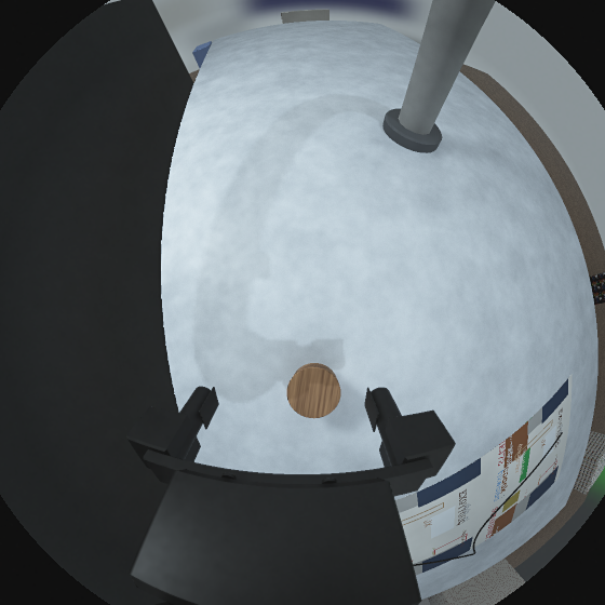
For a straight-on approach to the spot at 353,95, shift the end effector 9.3 cm to the right and 36.1 cm up.
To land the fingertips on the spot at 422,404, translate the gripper 13.0 cm to the right, 6.6 cm down and 5.7 cm forward.
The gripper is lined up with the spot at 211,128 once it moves 14.6 cm to the left and 29.3 cm up.
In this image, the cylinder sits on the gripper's right.
